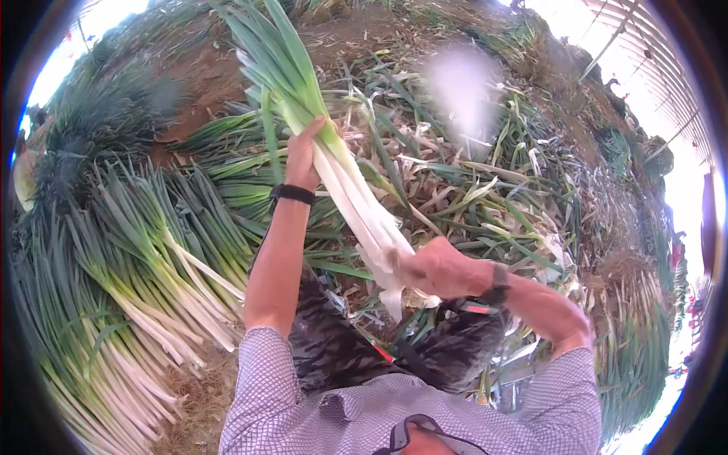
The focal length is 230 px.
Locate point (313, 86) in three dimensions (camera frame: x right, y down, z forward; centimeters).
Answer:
(-8.6, -24.3, 34.6)

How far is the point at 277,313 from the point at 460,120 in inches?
50.50

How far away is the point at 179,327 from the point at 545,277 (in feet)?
4.030

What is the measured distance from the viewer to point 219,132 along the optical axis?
88.7 cm

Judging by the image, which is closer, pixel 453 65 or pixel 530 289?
pixel 530 289

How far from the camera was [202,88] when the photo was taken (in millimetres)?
1016

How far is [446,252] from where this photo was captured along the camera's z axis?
1.013ft

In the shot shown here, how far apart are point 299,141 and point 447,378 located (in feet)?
1.897

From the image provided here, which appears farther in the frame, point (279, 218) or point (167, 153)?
point (167, 153)

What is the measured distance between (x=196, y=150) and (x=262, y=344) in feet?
3.544

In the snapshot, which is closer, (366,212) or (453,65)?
(366,212)

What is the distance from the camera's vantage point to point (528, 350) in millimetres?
496

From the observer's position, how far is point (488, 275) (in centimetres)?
29.6

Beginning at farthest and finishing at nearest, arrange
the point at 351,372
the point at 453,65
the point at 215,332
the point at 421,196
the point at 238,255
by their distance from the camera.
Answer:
1. the point at 453,65
2. the point at 421,196
3. the point at 238,255
4. the point at 215,332
5. the point at 351,372

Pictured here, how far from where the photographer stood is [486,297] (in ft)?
0.985

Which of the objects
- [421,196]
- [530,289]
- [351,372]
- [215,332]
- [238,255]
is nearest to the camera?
[530,289]

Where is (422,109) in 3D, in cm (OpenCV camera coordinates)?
(32.2, -64.0, 112.9)

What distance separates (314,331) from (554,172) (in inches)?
62.55

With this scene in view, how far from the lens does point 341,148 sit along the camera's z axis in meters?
0.380

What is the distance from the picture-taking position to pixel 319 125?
1.156ft

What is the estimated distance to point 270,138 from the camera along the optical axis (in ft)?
1.521

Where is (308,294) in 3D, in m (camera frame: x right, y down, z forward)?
(-0.103, 0.127, 0.414)

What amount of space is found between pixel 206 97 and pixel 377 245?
1386 millimetres
